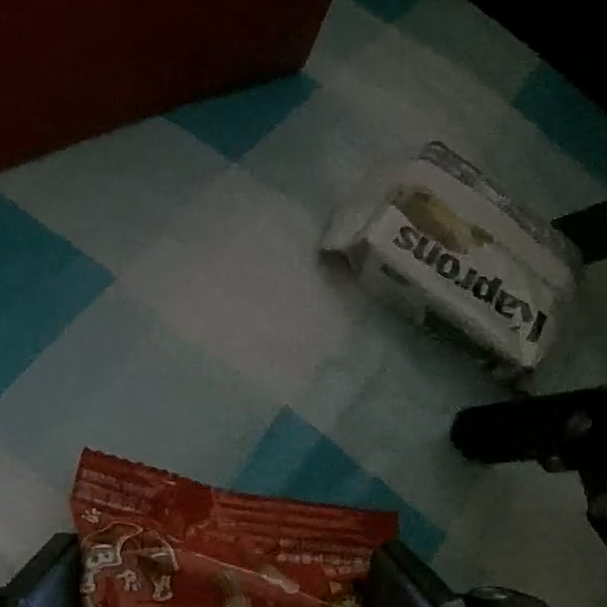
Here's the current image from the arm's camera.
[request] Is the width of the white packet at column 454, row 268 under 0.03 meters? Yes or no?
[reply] No
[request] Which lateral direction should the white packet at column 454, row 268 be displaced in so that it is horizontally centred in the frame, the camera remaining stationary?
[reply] Left
